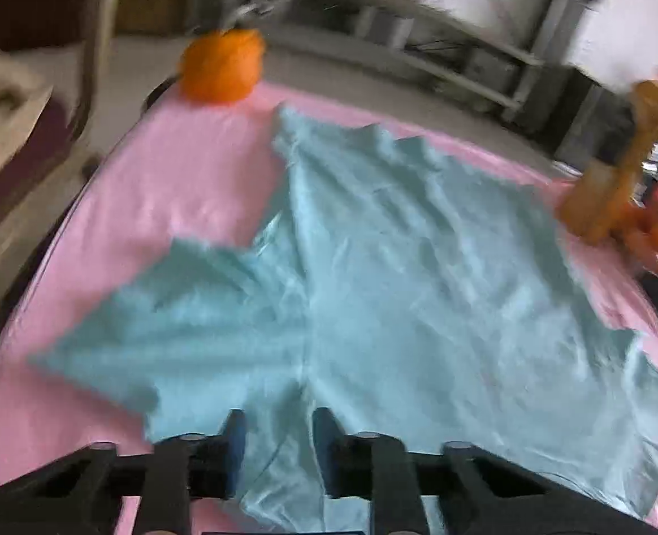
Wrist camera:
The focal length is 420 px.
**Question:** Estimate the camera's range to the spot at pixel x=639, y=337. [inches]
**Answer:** It's roughly 15.0 in from the lens.

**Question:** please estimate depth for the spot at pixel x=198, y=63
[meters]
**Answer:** 0.423 m.

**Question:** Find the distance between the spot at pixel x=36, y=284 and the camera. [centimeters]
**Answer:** The spot at pixel x=36, y=284 sits about 22.8 cm away.

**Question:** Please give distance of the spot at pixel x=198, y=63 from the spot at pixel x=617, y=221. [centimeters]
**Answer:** About 59.3 cm apart.

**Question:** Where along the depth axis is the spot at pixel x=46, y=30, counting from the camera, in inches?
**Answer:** Its depth is about 12.7 in.

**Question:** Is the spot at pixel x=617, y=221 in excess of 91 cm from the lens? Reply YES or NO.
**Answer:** NO

